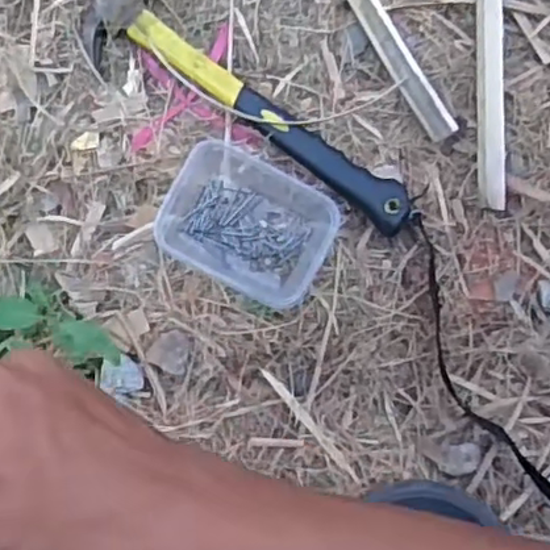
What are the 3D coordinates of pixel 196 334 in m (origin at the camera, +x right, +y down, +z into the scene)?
(-0.054, 0.041, 0.518)

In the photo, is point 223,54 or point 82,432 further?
point 223,54

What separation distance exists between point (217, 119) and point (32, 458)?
1.016 ft

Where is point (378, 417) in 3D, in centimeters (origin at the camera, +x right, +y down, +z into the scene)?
(7.1, 9.8, 53.1)

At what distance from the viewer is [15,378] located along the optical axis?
0.288 meters

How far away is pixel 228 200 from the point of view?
0.520 meters

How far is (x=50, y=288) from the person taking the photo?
50.8 centimetres

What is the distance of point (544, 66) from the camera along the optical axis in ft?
1.791

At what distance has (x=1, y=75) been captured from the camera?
1.694 feet

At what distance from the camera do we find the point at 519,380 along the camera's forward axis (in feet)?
1.779

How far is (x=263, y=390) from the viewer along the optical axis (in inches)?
20.75

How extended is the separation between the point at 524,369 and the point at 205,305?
228 mm

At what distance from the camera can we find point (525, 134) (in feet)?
1.779

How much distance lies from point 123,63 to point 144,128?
1.96 inches

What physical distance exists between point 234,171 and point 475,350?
0.210 metres

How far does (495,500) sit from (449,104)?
10.91 inches

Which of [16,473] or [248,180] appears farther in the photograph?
[248,180]

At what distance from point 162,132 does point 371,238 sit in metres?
0.166

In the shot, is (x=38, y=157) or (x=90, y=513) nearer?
(x=90, y=513)

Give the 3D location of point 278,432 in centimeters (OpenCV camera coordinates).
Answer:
(0.2, 10.8, 52.6)

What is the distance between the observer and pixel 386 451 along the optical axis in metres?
0.531
